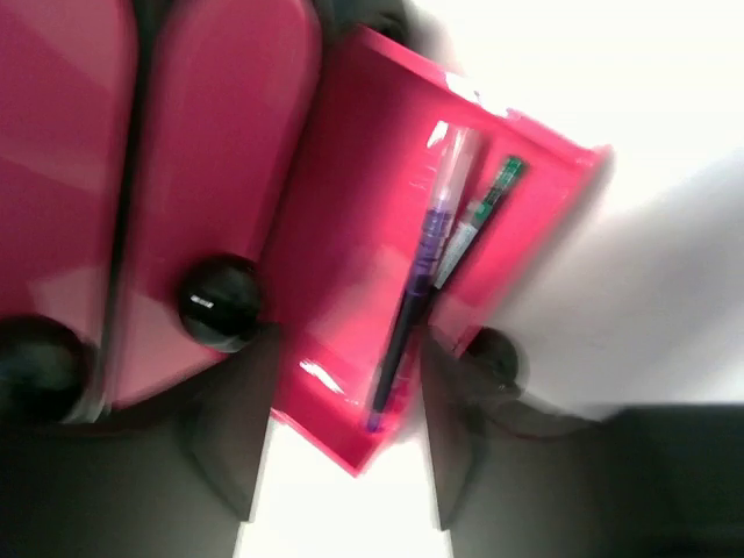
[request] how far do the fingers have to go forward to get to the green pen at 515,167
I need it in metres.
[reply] 0.054
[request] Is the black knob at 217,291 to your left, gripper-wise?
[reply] Yes.
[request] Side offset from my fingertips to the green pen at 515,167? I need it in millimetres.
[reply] right by 60
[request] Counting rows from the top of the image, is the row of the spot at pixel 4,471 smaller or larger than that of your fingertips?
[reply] Larger.
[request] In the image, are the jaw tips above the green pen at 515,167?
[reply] No.
